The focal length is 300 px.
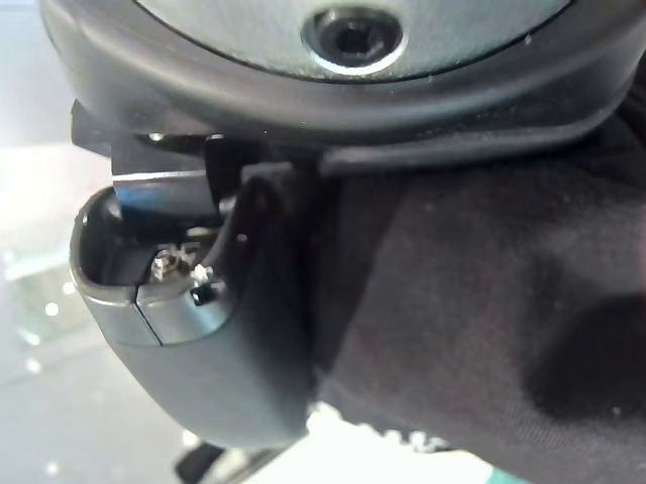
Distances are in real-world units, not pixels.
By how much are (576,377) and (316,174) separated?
70 millimetres

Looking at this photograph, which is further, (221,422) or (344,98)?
(221,422)

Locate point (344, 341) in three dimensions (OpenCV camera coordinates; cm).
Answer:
(0.4, 2.4, 7.7)

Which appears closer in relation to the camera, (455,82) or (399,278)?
(455,82)

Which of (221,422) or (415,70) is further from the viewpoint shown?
(221,422)

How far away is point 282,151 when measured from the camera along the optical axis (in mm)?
63

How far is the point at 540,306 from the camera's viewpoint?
0.066m

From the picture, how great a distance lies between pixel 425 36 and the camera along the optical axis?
0.046m

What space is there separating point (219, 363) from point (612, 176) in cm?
9.6

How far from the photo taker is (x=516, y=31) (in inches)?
1.82

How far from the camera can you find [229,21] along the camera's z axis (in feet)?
0.143

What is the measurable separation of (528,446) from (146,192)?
95 millimetres

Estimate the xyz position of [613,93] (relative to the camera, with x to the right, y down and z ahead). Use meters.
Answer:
(0.052, -0.028, 0.054)

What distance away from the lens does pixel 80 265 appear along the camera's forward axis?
66mm

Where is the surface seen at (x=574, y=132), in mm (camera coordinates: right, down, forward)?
(49, -23, 60)

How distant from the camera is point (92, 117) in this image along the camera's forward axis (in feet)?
0.191

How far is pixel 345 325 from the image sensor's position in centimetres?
7.7

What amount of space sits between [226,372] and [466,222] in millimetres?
65

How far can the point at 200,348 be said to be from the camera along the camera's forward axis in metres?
0.063

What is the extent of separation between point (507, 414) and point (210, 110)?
0.273 ft

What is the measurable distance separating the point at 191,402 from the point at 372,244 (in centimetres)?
6.0
